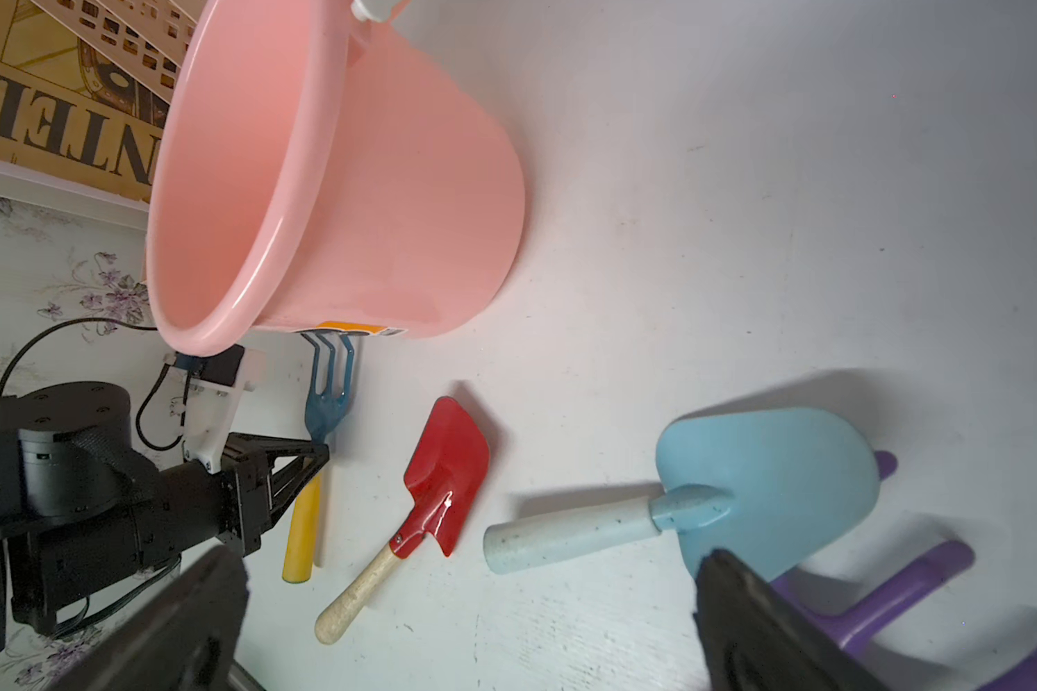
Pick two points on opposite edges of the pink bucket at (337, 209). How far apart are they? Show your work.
Physical size ≈ 21.9 cm
Edge pixels: (164, 138), (485, 111)
Apparent size = sqrt((485 - 164)^2 + (138 - 111)^2) = 322 px
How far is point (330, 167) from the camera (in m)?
0.199
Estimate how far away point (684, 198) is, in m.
0.257
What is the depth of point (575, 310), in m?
0.293
